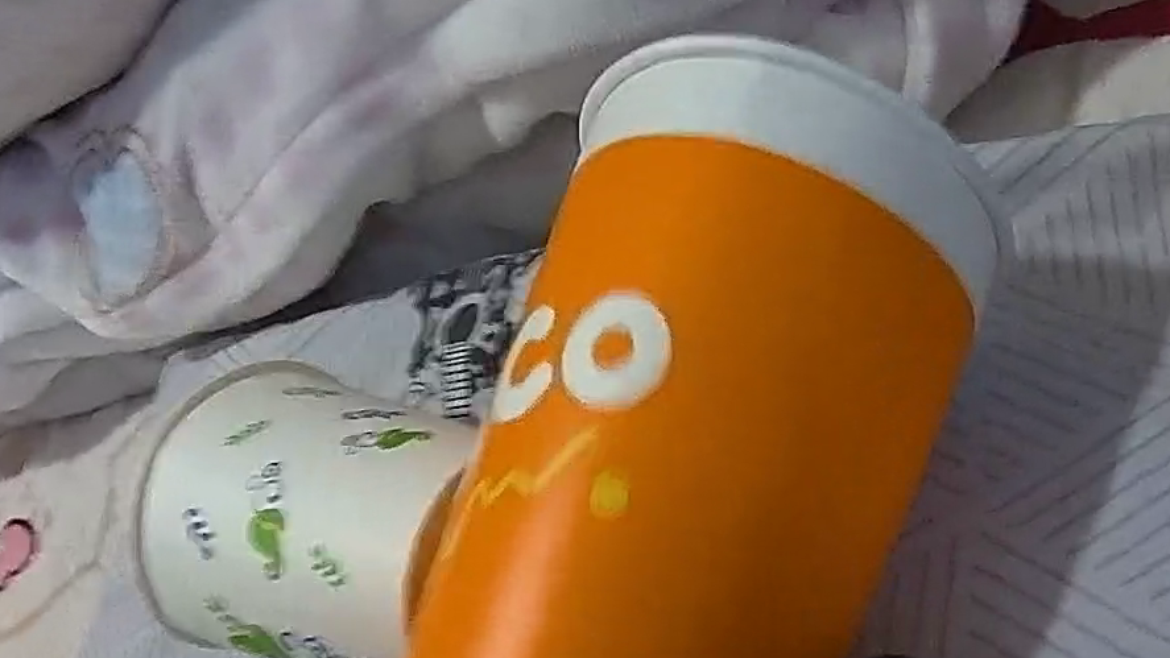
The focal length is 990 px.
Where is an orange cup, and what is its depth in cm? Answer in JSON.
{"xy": [765, 273], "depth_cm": 11.6}
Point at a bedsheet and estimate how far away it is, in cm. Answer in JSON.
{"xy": [1132, 547], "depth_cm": 15.4}
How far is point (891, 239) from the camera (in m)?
0.119
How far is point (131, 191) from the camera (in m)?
0.283
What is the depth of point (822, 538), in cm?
11.9
